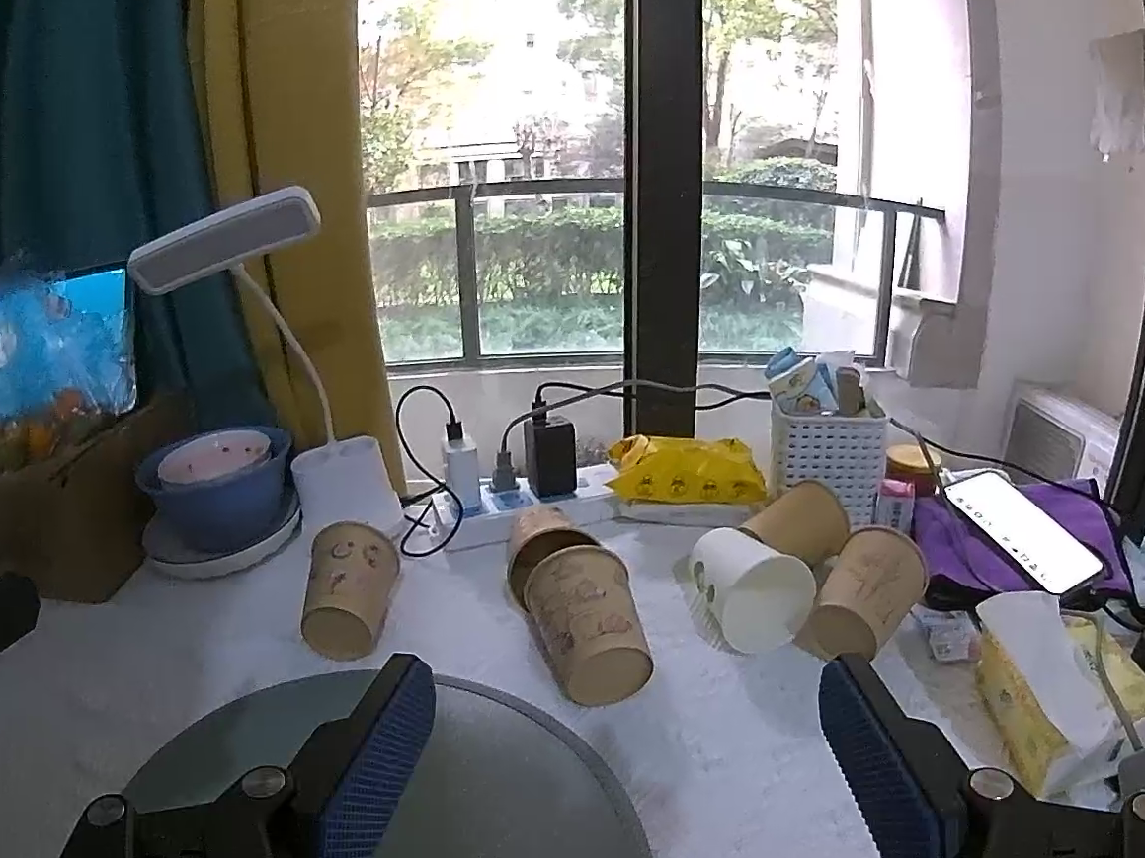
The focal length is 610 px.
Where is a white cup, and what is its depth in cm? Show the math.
Location: (755, 590)
Opposite edges: (721, 639), (768, 546)
Span in pixels = √((768 − 721)² + (639 − 546)²) = 104 px
True span ≈ 6.8 cm
Depth = focal length × true span ÷ span in pixels = 610 × 6.8 ÷ 104 = 39.9 cm
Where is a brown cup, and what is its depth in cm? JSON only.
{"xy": [350, 590], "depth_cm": 38.0}
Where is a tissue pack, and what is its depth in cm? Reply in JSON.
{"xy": [1061, 699], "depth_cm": 25.3}
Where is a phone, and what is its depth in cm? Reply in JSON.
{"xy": [1022, 531], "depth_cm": 43.7}
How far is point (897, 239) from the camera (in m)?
2.014
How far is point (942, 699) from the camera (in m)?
0.342
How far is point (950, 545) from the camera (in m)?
0.454
